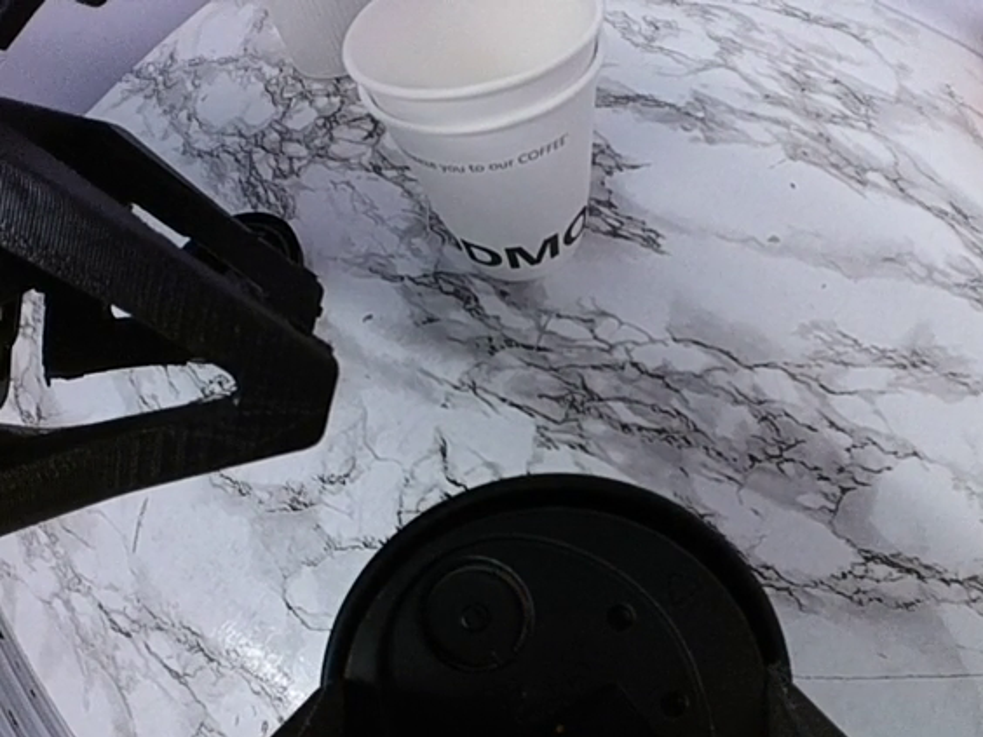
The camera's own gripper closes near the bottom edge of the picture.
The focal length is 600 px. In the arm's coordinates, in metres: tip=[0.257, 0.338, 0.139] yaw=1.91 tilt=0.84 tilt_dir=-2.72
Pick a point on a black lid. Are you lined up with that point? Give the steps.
Black lid: pixel (549, 645)
Spot straight below the gripper: (549, 717)
Gap right in the image ≈ 0.001 m
Gap up in the image ≈ 0.012 m
Image right, in the arm's axes = (cos(yaw), sin(yaw)) = (cos(1.91), sin(1.91)) = (-0.333, 0.943)
Image up, in the arm's axes = (-sin(yaw), cos(yaw)) = (-0.943, -0.333)
Move = gap right · image right + gap up · image up = 0.001 · (-0.333, 0.943) + 0.012 · (-0.943, -0.333) = (-0.012, -0.003) m
New position = tip + move = (0.257, 0.338) + (-0.012, -0.003) = (0.245, 0.335) m
Length of the move = √((-0.012)² + (-0.003)²) = 0.012 m
Lined up (within 0.02 m)? 0.012 < 0.02, so yes
